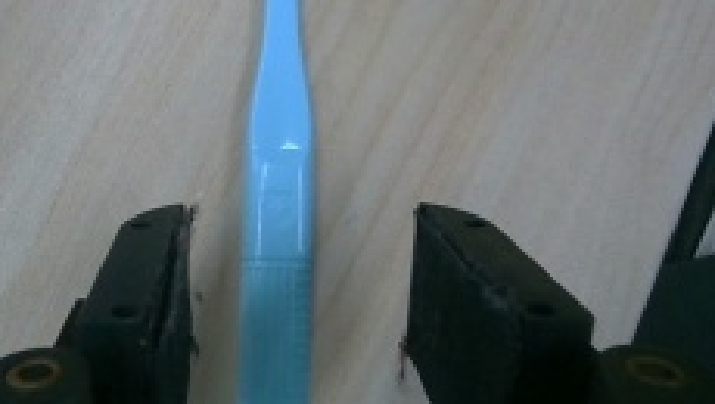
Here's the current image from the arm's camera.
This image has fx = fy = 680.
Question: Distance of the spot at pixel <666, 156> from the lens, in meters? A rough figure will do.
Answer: 0.14 m

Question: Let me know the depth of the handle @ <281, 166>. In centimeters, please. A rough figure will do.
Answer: 12 cm

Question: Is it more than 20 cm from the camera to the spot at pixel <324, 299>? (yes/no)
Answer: No

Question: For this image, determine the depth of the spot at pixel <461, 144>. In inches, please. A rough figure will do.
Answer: 5 in

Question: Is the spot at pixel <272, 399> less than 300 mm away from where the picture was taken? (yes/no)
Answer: Yes

